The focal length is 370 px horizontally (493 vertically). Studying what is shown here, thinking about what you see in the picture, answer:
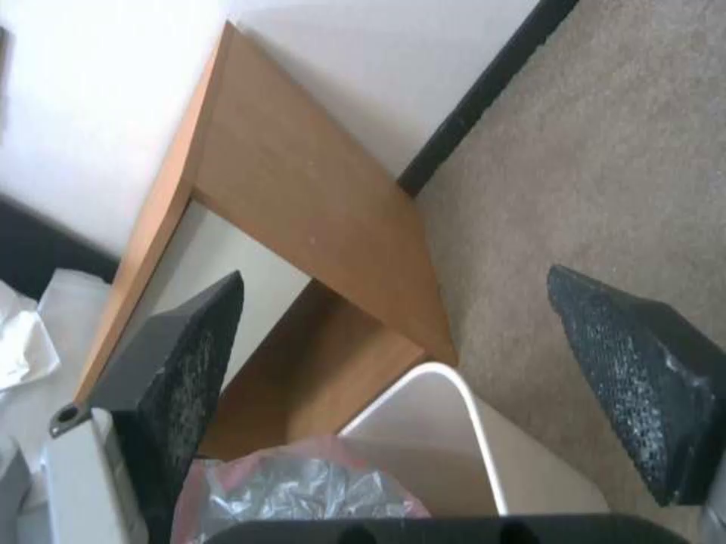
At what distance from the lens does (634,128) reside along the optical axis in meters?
0.491

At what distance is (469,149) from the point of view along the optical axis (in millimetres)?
719

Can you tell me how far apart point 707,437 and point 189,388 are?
0.353 feet

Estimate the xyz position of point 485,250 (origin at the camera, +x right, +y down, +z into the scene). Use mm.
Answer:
(206, -25, 614)

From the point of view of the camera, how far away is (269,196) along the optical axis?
0.435 m

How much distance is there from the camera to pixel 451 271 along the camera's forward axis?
655mm

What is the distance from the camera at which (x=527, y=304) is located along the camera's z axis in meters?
0.526

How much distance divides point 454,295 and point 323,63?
0.378 m

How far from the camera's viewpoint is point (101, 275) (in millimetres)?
752

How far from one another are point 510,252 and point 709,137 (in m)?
0.250

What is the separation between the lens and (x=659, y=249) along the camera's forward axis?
0.427 meters

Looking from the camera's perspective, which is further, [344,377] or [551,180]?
[344,377]

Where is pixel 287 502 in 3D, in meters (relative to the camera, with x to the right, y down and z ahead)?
(-0.069, 0.160, 0.334)

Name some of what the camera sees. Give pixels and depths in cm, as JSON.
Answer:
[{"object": "bag", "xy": [303, 484], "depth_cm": 33.1}]

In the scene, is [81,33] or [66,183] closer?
[81,33]

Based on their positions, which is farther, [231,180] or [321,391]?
[321,391]

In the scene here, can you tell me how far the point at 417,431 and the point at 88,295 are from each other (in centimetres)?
68.5

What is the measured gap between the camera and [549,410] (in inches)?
18.15
